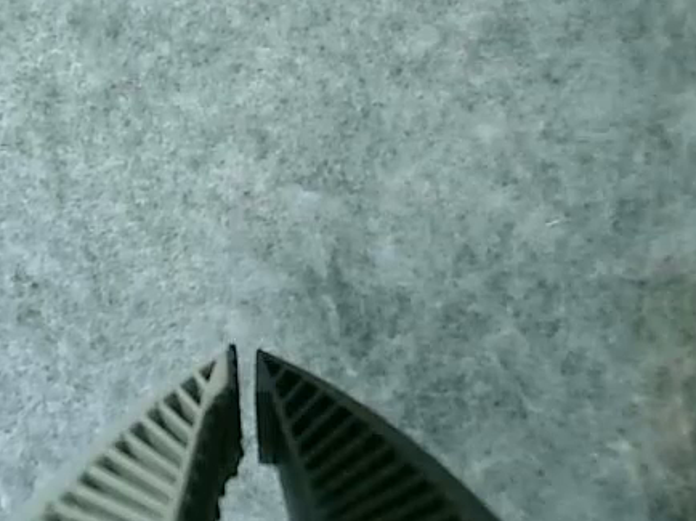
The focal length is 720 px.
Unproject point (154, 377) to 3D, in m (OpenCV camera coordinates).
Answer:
(-0.044, 0.027, 0.163)

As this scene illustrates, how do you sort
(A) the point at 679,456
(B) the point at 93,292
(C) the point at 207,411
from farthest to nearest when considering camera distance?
(B) the point at 93,292
(A) the point at 679,456
(C) the point at 207,411

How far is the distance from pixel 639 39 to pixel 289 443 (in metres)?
0.112

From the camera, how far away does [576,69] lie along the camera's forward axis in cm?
15.5

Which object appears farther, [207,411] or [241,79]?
[241,79]

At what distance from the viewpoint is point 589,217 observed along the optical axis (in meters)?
0.152

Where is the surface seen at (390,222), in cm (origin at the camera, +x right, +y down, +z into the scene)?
(0.9, -0.8, 15.8)

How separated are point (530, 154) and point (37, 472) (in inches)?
5.18

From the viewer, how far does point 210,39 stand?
0.559 feet

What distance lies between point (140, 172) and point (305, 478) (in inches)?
3.87

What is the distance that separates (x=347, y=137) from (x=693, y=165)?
7.1cm

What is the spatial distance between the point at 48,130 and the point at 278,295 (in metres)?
0.071

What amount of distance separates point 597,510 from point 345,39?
0.113 meters

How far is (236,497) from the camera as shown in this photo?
158 millimetres

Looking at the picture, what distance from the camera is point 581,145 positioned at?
15.3cm

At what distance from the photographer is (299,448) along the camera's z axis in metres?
0.102

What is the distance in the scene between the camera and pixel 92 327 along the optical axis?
6.56 inches

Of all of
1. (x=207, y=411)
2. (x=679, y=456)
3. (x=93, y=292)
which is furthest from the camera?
(x=93, y=292)

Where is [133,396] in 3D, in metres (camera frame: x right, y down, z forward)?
(-0.049, 0.031, 0.163)

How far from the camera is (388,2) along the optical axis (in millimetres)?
164

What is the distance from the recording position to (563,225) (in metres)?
0.152

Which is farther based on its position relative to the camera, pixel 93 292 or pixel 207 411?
pixel 93 292
